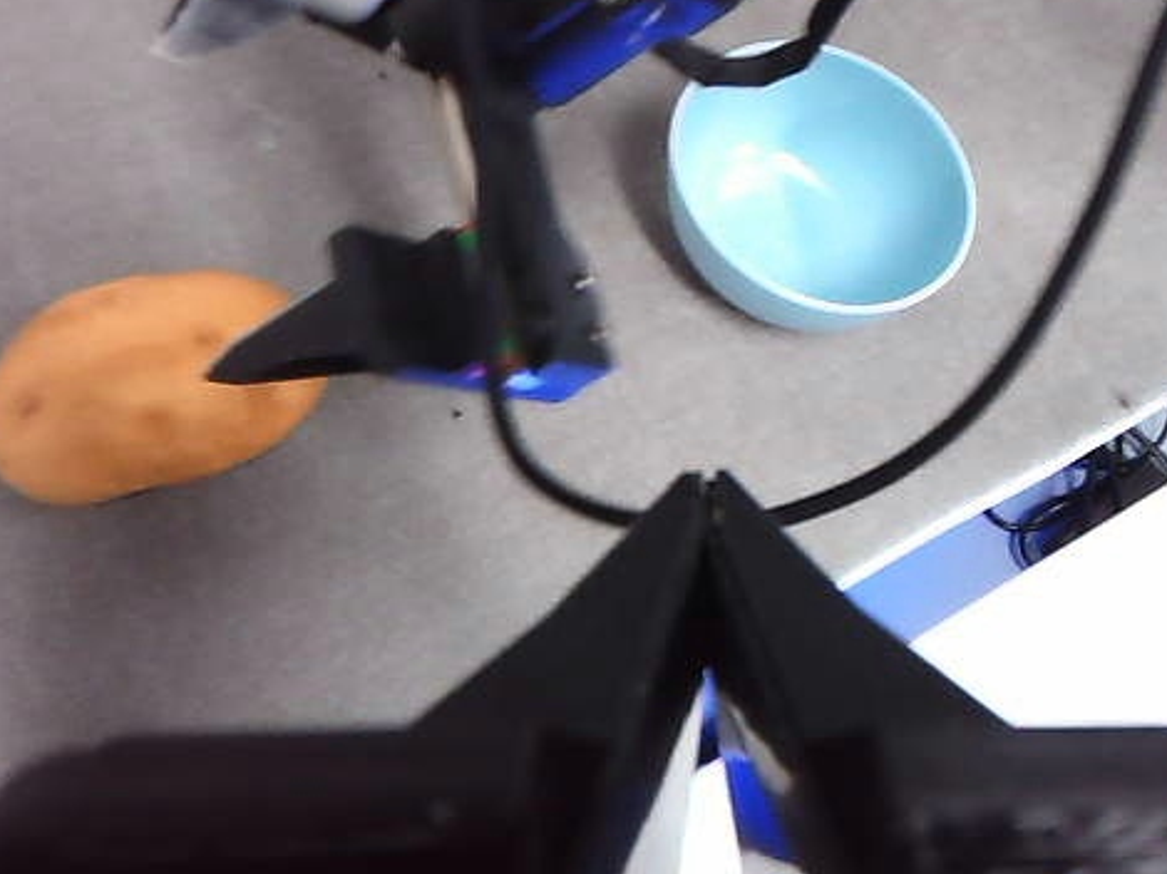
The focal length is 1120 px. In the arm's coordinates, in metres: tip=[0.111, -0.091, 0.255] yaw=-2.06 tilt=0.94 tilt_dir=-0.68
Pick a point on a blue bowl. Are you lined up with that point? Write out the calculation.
Blue bowl: pixel (820, 187)
Where the gripper would land, going straight down: (486, 824)
Gap right in the picture ~ 0.112 m
Gap up in the picture ~ 0.242 m
Picture right, in the arm's axes = (cos(yaw), sin(yaw)) = (cos(-2.06), sin(-2.06)) = (-0.470, -0.883)
Picture up, in the arm's axes = (-sin(yaw), cos(yaw)) = (0.883, -0.470)
Move = gap right * picture right + gap up * picture up = 0.112 * (-0.470, -0.883) + 0.242 * (0.883, -0.470) = (0.161, -0.213) m
New position = tip + move = (0.111, -0.091) + (0.161, -0.213) = (0.272, -0.304) m
Length of the move = sqrt(0.161**2 + (-0.213)**2) = 0.267 m
Lined up (within 0.02 m)? 0.267 >= 0.02, so no
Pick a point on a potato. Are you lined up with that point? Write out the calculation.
Potato: pixel (103, 405)
Where the gripper would land, going straight down: (486, 824)
Gap right in the picture ~ -0.118 m
Gap up in the picture ~ 0.095 m
Picture right, in the arm's axes = (cos(yaw), sin(yaw)) = (cos(-2.06), sin(-2.06)) = (-0.470, -0.883)
Picture up, in the arm's axes = (-sin(yaw), cos(yaw)) = (0.883, -0.470)
Move = gap right * picture right + gap up * picture up = -0.118 * (-0.470, -0.883) + 0.095 * (0.883, -0.470) = (0.139, 0.060) m
New position = tip + move = (0.111, -0.091) + (0.139, 0.060) = (0.250, -0.031) m
Length of the move = sqrt(0.139**2 + 0.060**2) = 0.151 m
Lined up (within 0.02 m)? 0.151 >= 0.02, so no
